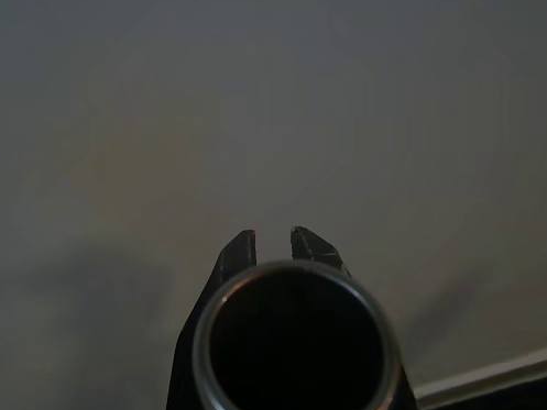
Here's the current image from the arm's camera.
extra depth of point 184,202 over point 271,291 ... 171 millimeters.
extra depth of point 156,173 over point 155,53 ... 41 millimeters.
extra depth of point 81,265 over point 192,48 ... 69 millimeters.
